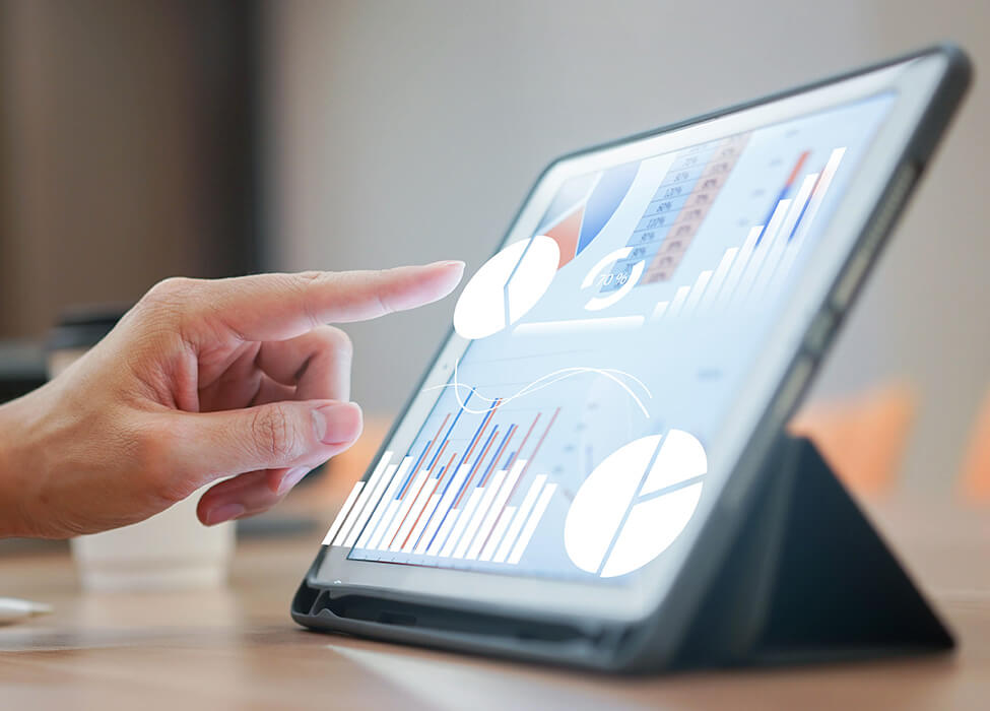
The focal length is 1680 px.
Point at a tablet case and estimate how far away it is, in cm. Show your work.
Pixel: (759, 577)
Edge pixels: (312, 628), (967, 84)
Apparent span = sqrt((967 - 312)^2 + (628 - 84)^2) = 851 px
True span ≈ 23.3 cm
Depth = focal length * true span / apparent span = 1680 * 23.3 / 851 = 46.0 cm
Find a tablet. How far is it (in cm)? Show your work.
Pixel: (638, 357)
Edge pixels: (318, 626), (942, 47)
Apparent span = sqrt((942 - 318)^2 + (626 - 47)^2) = 851 px
True span ≈ 24.7 cm
Depth = focal length * true span / apparent span = 1680 * 24.7 / 851 = 48.8 cm
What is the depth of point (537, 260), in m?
0.56
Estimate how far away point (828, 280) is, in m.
0.44
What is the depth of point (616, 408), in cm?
48.3
